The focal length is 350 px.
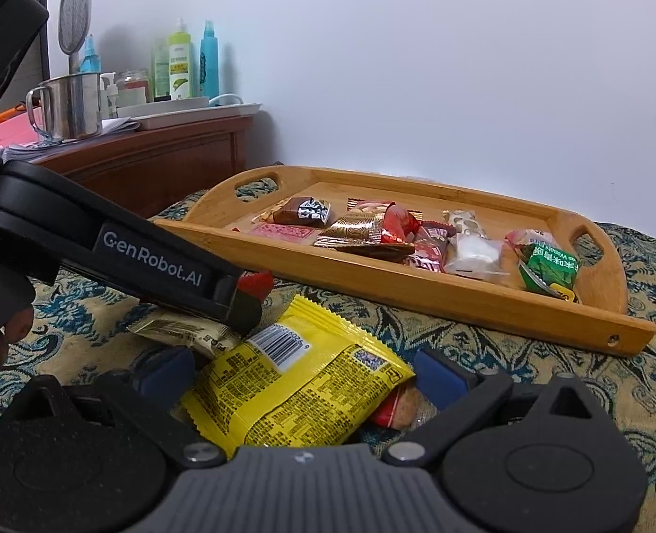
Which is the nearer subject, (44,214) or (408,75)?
(44,214)

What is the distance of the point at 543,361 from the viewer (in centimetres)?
16.4

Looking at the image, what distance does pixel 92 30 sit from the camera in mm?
757

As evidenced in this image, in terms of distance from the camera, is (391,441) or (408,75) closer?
(391,441)

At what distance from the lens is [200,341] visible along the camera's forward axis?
0.137 metres

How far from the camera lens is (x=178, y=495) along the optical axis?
0.140 feet

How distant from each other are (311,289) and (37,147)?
387 mm

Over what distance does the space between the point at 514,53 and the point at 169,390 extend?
0.635 m

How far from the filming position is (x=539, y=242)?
0.211m

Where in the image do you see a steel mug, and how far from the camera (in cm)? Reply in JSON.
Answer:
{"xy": [71, 106], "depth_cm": 32.6}

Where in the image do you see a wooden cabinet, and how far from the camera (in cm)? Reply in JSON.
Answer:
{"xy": [158, 163], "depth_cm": 44.6}

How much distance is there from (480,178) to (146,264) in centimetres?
58.8

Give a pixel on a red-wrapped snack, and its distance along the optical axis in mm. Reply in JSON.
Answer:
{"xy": [396, 406], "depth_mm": 139}

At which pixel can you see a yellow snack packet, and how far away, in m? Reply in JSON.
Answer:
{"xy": [295, 380], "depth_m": 0.133}

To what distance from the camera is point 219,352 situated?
0.135 meters

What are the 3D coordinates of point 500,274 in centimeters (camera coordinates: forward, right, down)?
(21.2, 11.3, 0.5)

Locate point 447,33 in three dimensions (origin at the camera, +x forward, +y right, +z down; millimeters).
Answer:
(477, 208, -390)

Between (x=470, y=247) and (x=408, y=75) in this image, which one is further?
(x=408, y=75)

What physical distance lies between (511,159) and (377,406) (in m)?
0.545

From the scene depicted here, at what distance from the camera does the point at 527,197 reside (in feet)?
1.766

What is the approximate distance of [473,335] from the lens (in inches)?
7.40
